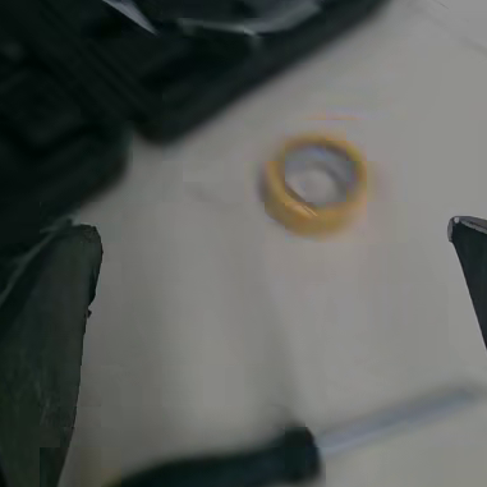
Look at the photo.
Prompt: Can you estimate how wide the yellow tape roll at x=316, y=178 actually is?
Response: 47 mm

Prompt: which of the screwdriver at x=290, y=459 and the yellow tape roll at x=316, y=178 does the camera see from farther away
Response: the yellow tape roll

